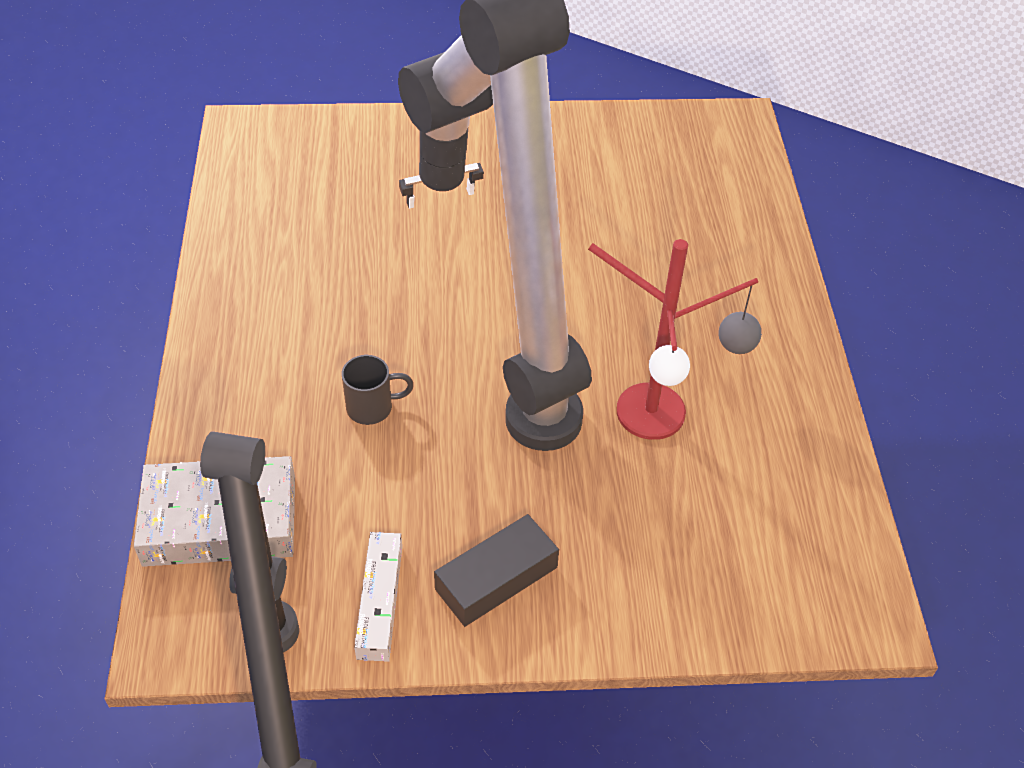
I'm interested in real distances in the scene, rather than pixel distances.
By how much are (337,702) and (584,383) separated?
0.992m

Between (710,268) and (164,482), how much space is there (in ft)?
3.301

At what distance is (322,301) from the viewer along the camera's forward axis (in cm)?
210.7

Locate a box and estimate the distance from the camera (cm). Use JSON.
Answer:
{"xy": [378, 597], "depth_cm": 170.2}

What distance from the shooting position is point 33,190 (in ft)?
11.111

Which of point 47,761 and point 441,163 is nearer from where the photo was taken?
point 441,163

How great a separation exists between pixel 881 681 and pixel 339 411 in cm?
130.1

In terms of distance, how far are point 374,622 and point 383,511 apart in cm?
20.9

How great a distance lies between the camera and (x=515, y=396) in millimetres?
1872

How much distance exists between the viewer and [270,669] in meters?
1.393

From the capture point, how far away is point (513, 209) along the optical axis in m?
1.639

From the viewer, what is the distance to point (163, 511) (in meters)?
1.762

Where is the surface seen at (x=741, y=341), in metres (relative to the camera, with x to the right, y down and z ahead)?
(0.354, -0.065, 1.888)

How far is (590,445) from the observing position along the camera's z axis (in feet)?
6.314

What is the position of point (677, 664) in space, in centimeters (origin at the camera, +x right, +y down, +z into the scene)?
(22.8, 38.7, 169.0)

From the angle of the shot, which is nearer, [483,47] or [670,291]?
[483,47]

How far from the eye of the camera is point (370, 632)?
1.668 m

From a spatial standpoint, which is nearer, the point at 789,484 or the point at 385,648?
the point at 385,648
